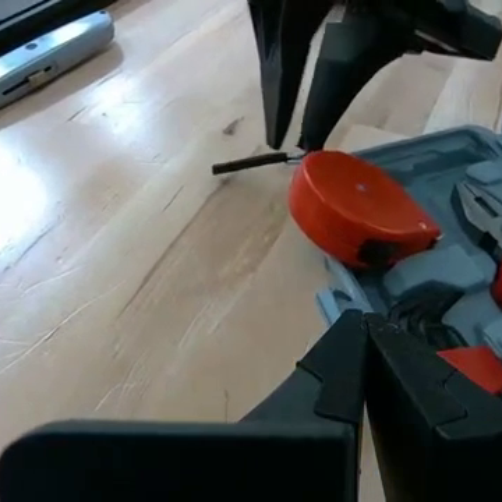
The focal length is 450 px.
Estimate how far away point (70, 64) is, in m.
0.352
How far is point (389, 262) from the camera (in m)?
0.197
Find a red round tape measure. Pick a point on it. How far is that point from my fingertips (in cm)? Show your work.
Where the fingertips would meet: pixel (359, 333), depth ≈ 11.0 cm
Red round tape measure: pixel (359, 215), depth ≈ 18.4 cm
Ahead = object depth − fingertip depth = 18.4 − 11.0 = 7.4 cm
Right of the fingertips ≈ 0.7 cm
Down from the fingertips ≈ -3.5 cm
Distance = √(ahead² + right² + down²) = √(7.4² + 0.7² + (-3.5)²) = 8.2 cm
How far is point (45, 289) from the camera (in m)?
0.227
